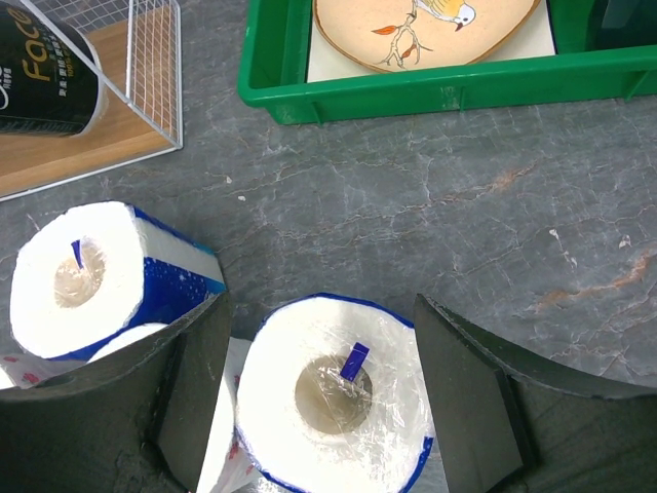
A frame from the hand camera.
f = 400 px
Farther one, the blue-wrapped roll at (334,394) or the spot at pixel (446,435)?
the blue-wrapped roll at (334,394)
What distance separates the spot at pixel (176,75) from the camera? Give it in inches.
17.1 inches
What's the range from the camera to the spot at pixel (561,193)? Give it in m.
0.313 metres
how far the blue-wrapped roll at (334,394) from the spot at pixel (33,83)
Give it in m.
0.328 metres
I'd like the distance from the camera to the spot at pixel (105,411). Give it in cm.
6.5 centimetres
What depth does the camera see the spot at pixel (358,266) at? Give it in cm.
33.3 centimetres
